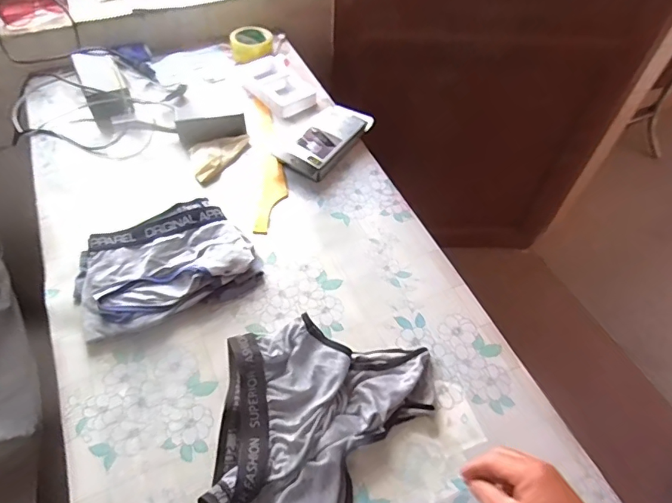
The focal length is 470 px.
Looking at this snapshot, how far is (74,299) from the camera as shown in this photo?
0.695 meters

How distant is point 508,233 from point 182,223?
1.425m

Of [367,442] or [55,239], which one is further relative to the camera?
[55,239]

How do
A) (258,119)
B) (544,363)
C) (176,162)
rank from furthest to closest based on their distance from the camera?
(544,363) → (258,119) → (176,162)

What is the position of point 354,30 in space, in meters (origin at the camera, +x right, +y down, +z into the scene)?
(0.047, -0.554, 1.168)

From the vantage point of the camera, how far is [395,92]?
1351 millimetres

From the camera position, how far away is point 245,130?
37.14 inches

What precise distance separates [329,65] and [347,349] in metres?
0.922

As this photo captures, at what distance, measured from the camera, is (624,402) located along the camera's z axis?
163.2 centimetres

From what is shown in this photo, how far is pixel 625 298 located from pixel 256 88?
160.7 centimetres

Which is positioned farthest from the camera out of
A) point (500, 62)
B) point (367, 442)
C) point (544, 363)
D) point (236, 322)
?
point (544, 363)

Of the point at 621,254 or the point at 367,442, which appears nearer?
the point at 367,442

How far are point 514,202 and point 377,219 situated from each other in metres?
1.073

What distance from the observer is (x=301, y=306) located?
2.310 ft

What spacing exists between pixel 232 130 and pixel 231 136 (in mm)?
15

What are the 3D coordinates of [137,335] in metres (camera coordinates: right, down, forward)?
(-0.282, 0.119, 0.661)

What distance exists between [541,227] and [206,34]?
138.3 cm

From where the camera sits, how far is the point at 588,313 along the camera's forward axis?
5.730 feet

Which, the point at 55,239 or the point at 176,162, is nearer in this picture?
the point at 55,239

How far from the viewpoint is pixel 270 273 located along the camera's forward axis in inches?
29.14

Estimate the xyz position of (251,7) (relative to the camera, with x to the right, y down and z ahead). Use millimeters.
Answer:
(-211, -612, 1167)

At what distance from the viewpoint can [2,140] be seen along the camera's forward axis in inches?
42.90

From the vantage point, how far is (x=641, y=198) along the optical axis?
204.8 centimetres
